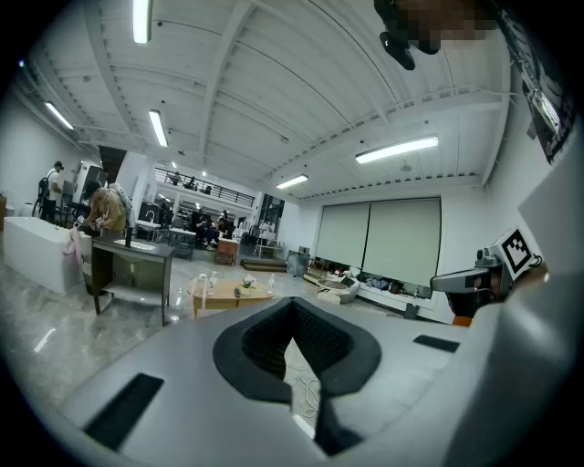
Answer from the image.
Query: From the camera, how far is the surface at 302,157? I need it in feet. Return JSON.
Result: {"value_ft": 8.7}
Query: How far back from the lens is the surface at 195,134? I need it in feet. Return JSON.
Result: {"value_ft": 7.3}
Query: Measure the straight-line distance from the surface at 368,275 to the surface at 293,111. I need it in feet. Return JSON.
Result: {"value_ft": 12.8}
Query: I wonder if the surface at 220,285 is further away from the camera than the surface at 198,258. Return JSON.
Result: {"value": false}
